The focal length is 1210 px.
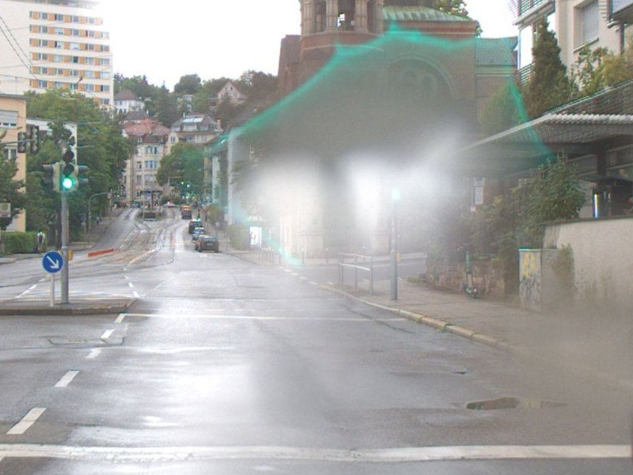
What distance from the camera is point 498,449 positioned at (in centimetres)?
872

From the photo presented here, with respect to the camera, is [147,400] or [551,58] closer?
[147,400]

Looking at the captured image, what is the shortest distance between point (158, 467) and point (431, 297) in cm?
2163

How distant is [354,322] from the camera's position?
2187cm

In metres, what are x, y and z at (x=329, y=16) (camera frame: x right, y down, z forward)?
(0.70, -11.65, 67.37)

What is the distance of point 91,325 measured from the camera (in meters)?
19.9

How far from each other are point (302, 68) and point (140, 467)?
200 feet

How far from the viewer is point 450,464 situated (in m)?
8.30

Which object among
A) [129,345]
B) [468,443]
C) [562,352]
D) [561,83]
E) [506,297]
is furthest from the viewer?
[561,83]

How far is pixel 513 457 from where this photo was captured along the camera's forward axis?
27.9 ft

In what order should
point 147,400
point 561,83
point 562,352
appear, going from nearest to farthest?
point 147,400
point 562,352
point 561,83

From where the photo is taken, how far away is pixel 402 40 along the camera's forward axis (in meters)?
76.2

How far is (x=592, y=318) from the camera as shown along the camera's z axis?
822 inches

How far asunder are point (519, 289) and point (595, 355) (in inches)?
515

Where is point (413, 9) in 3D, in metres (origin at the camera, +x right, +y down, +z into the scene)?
(6.11, -13.85, 77.85)

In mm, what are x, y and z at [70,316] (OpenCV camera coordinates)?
(-4674, 1418, 22737)

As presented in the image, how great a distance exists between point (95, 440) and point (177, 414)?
165 centimetres

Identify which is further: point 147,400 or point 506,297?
point 506,297

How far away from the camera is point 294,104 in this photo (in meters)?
75.2

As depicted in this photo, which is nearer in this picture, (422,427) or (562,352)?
(422,427)

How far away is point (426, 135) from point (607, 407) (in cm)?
6161

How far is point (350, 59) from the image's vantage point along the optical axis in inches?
2648

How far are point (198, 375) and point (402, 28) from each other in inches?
2559
